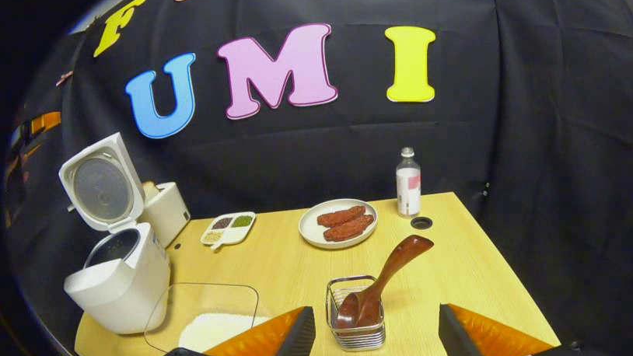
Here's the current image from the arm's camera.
Q: Quick one: depth of the chopstick holder at pixel column 357, row 323?
1. 31.1 inches
2. 17.8 inches
3. 10.2 inches
4. 5.9 inches
A: 3
Q: Kindly provide the distance between the wooden spoon at pixel column 384, row 280 and the chopstick holder at pixel column 357, row 323.
1. 17.5 inches
2. 5.3 inches
3. 9.6 inches
4. 2.9 inches
A: 4
Q: Of the spot at pixel column 386, row 225 and the spot at pixel column 203, row 227, which has the smaller depth?
1. the spot at pixel column 386, row 225
2. the spot at pixel column 203, row 227
A: 1
Q: Check whether the distance from the camera to the spot at pixel column 206, row 228 exceeds 10 inches.
1. Yes
2. No
A: 1
Q: Could you tell me how far apart the spot at pixel column 495, row 200 and the spot at pixel column 206, row 228 really are?
1. 40.9 inches
2. 21.4 inches
A: 1
Q: Estimate how far from the lens the wooden spoon at pixel column 384, row 280 is.
1. 31.8 inches
2. 10.8 inches
3. 18.5 inches
A: 2
Q: which one is more distant the spot at pixel column 379, row 280 or the spot at pixel column 498, row 135
1. the spot at pixel column 498, row 135
2. the spot at pixel column 379, row 280
A: 1
Q: The spot at pixel column 498, row 135 from the spot at pixel column 185, row 284, distance?
1. 43.4 inches
2. 28.7 inches
3. 19.0 inches
A: 1
